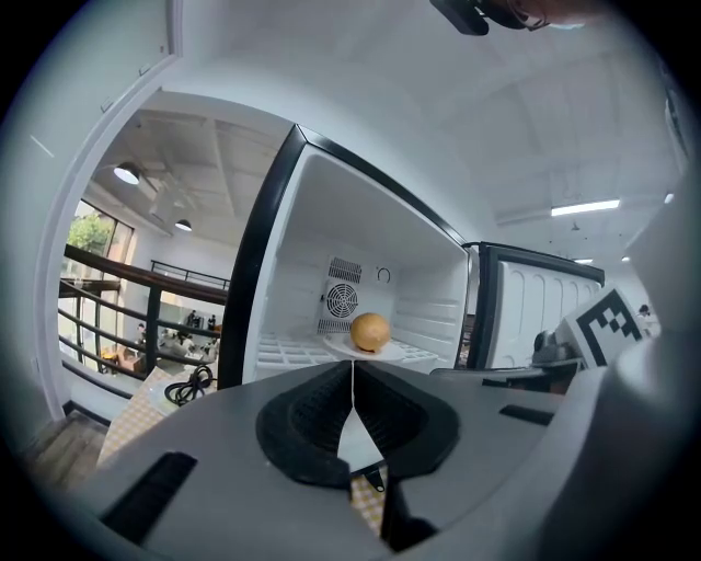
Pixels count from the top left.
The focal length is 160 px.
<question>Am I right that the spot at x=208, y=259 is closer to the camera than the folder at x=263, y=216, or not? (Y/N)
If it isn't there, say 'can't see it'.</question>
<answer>can't see it</answer>
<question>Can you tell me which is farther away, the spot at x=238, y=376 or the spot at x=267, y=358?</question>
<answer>The spot at x=267, y=358.</answer>
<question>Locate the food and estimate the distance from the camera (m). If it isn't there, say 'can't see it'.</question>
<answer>x=370, y=330, 0.264 m</answer>
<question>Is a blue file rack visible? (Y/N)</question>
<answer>N.</answer>
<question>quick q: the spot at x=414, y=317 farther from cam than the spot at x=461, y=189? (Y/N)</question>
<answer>N.</answer>
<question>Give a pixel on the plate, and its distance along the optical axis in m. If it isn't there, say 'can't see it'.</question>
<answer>x=351, y=348, 0.264 m</answer>
